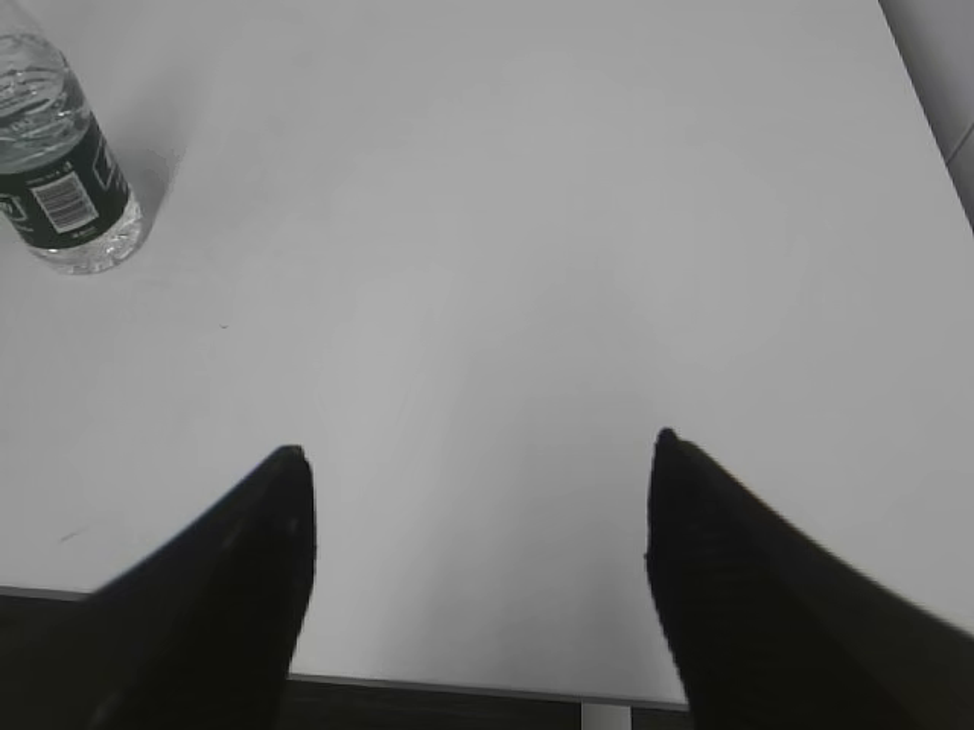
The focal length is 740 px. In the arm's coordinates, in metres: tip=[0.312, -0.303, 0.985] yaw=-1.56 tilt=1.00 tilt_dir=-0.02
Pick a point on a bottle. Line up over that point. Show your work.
Bottle: at (61, 175)
Where the gripper would land: (451, 691)
Offset right in the picture ≈ -0.188 m
Offset up in the picture ≈ 0.218 m
Picture right, in the arm's axes = (cos(yaw), sin(yaw)) = (cos(-1.56), sin(-1.56)) = (0.011, -1.000)
Picture up, in the arm's axes = (-sin(yaw), cos(yaw)) = (1.000, 0.011)
Move = offset right × picture right + offset up × picture up = -0.188 × (0.011, -1.000) + 0.218 × (1.000, 0.011) = (0.216, 0.190) m
New position = tip + move = (0.312, -0.303) + (0.216, 0.190) = (0.528, -0.113) m
Length of the move = √(0.216² + 0.190²) = 0.288 m
Lined up before the move (within 0.02 m)? 0.288 ≥ 0.02, so no
